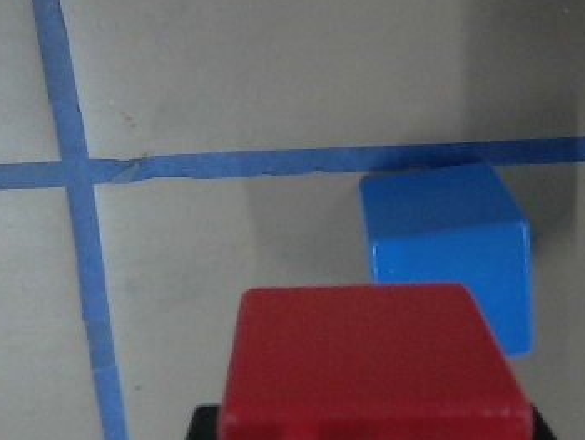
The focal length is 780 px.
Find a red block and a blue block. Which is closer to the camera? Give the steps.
Red block: at (375, 432), depth ~ 12.0 cm
Blue block: at (442, 225), depth ~ 24.1 cm
Depths: 12.0 < 24.1
Closer: red block
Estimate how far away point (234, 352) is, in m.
0.140
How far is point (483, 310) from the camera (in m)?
0.246
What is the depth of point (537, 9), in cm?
26.2
